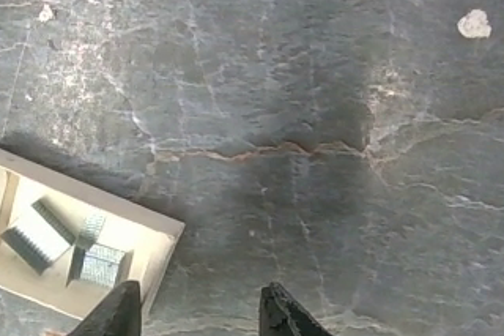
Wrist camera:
Question: Left or right: which way must the jaws travel to line up with the small white box at column 5, row 183?
Answer: Left, judging by the image.

Question: Estimate the distance from the camera to the small white box at column 5, row 183. No need to be exact.
Answer: Its depth is about 160 millimeters.

